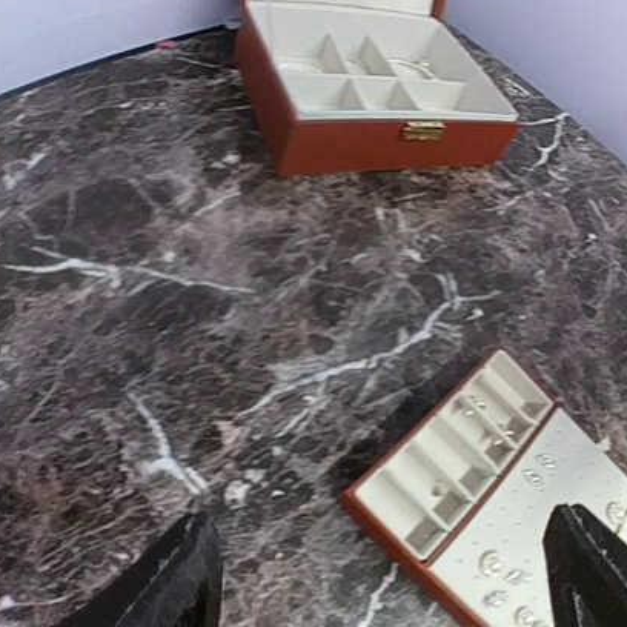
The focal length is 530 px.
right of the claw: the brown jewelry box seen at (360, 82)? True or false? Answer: False.
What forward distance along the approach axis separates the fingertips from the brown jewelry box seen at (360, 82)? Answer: Something like 0.435 m.
